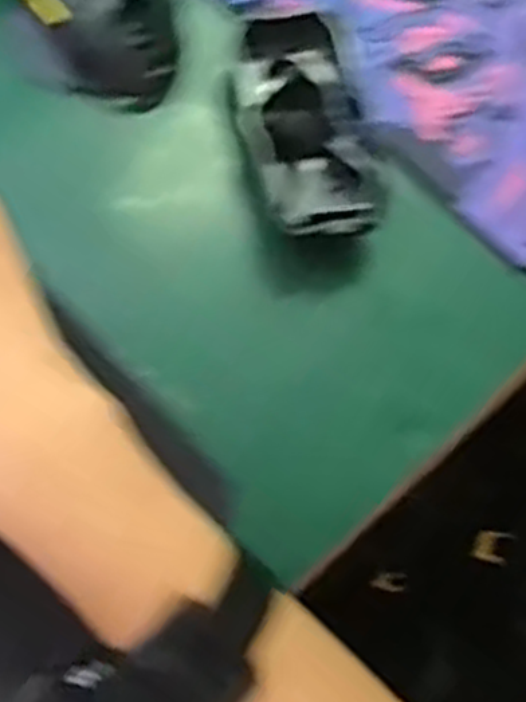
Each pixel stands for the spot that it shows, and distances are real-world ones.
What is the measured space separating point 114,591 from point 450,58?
0.32 m

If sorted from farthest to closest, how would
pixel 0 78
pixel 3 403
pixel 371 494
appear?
1. pixel 0 78
2. pixel 371 494
3. pixel 3 403

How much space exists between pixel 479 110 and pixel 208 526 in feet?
0.90

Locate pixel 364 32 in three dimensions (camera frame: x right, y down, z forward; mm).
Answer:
(48, -152, 519)

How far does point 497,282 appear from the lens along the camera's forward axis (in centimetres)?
49.5

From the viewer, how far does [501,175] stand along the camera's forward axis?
507 millimetres

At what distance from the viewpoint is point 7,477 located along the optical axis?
0.32 m

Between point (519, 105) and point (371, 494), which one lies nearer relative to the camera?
point (371, 494)

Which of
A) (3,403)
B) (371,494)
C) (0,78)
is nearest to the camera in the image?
(3,403)

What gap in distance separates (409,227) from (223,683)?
24.6 cm

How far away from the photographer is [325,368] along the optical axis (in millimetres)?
474

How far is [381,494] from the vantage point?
0.45 meters

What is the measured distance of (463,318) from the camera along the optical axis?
489mm

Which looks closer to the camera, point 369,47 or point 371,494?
point 371,494

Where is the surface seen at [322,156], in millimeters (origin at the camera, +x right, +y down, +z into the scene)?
(26, -87, 481)

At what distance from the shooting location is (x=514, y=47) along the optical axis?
53.3cm

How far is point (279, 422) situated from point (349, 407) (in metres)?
0.03

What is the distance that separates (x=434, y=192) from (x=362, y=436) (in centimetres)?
12.1

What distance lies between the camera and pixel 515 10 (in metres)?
0.54

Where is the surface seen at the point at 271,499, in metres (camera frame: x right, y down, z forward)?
(0.003, 0.062, 0.449)

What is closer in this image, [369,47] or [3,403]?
[3,403]

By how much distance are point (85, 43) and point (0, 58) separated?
0.160 feet

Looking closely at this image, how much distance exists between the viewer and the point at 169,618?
32.4 cm
